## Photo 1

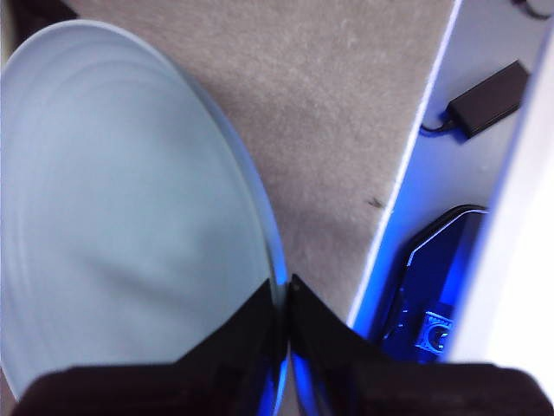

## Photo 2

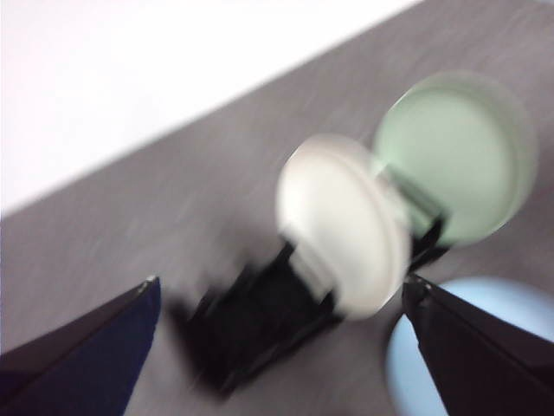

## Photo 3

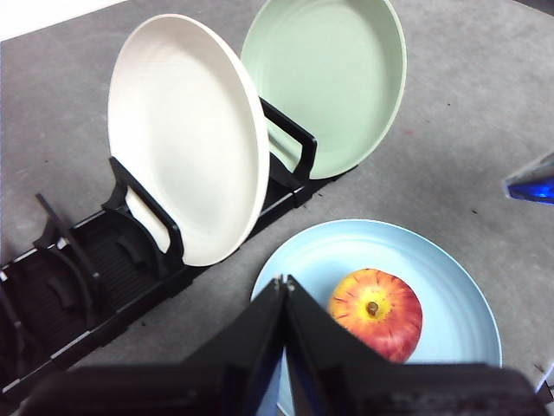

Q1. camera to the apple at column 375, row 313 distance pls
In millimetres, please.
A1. 274 mm

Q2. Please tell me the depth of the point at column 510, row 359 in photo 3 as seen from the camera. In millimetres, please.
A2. 328 mm

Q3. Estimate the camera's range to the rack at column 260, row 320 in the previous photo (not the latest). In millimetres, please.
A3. 472 mm

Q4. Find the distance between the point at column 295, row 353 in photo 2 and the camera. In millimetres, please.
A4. 462 mm

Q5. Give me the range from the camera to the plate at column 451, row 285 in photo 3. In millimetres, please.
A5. 345 mm

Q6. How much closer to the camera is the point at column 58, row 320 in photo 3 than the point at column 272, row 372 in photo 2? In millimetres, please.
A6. 141 mm

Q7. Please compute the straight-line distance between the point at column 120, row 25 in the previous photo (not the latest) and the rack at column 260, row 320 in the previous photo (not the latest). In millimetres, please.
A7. 507 mm

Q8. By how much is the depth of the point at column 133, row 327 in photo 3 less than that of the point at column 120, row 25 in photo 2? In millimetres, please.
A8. 293 mm

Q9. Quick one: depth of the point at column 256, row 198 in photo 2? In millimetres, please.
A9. 629 mm

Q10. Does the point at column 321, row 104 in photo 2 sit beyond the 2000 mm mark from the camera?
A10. nope

